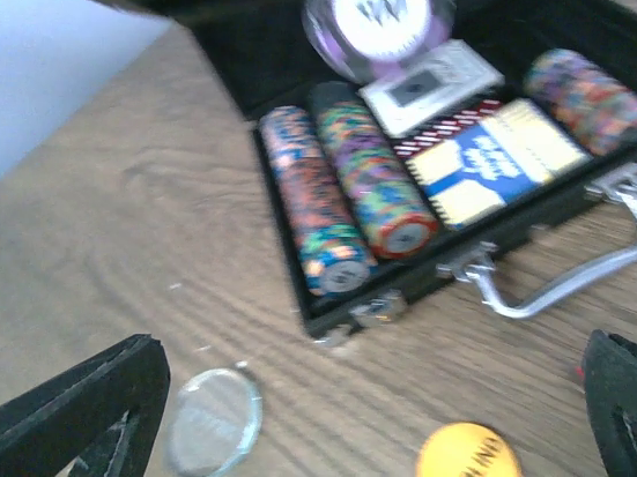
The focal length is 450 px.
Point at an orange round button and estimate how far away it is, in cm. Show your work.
Pixel: (463, 448)
Edges: (421, 449), (511, 449)
Apparent size = 511 - 421 = 90 px
Actual size ≈ 4.3 cm
Depth = focal length * actual size / apparent size = 450 * 4.3 / 90 = 21.5 cm
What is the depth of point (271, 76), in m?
0.386
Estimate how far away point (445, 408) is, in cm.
23.6
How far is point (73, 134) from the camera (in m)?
0.568
